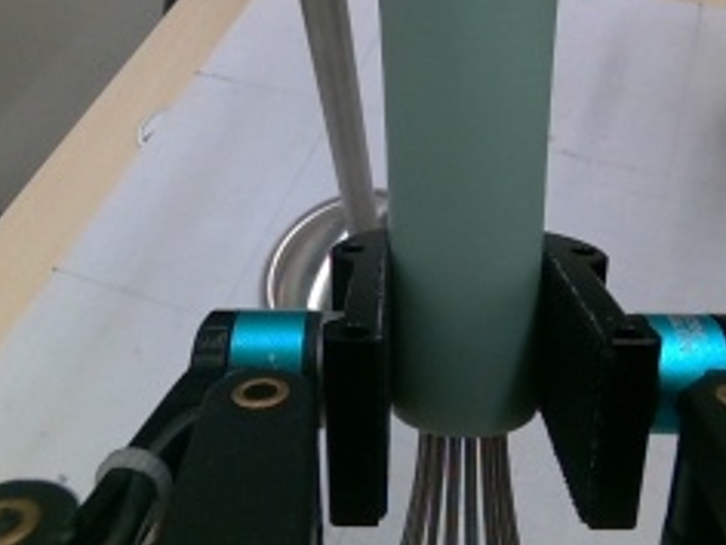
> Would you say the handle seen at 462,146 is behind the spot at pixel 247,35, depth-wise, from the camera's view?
No
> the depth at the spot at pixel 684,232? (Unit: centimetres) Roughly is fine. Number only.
43
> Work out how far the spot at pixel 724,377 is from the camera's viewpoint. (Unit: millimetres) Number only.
72
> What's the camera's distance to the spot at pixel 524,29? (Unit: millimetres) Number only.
81
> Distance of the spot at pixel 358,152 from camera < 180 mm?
No
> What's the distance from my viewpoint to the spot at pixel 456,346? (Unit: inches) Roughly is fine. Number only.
4
